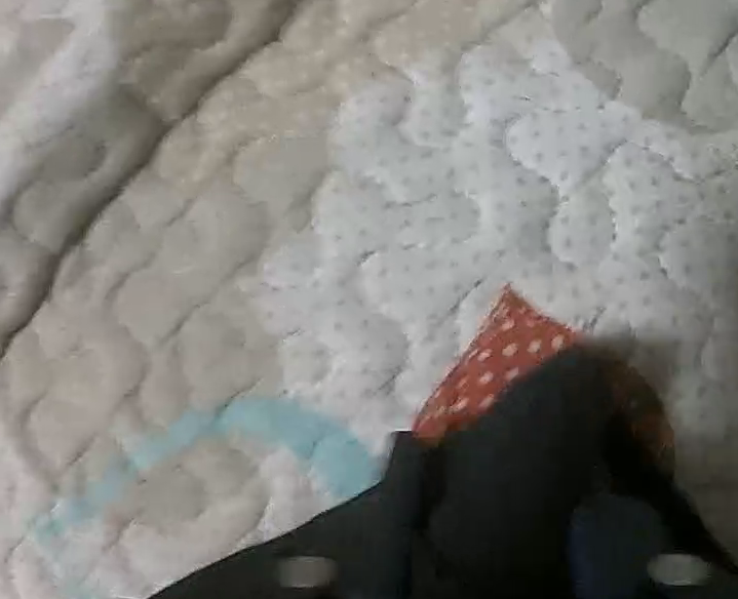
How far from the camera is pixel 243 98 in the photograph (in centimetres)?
14.8

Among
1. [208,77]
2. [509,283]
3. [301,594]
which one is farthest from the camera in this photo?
[208,77]

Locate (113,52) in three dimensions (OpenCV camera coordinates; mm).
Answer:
(-69, -62, 145)

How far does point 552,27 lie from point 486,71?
2.0 cm

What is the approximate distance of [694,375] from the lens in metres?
0.114

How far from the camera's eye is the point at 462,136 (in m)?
0.135

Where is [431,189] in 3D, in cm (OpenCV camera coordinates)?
(1.3, -2.4, 13.5)

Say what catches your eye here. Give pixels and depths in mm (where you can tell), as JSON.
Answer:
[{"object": "black pants", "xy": [546, 415]}, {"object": "quilt", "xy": [289, 108], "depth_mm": 145}]

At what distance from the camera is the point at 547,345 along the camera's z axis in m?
0.123

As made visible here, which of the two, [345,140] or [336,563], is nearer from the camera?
[336,563]

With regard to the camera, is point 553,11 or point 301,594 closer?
point 301,594

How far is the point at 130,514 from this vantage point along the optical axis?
13.9 cm

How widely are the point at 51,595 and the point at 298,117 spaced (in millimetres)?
138

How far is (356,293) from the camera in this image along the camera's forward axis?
0.444 feet

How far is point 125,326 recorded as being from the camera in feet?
0.481

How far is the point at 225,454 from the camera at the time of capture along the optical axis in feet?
0.447

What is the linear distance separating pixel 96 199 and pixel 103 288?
2.4cm
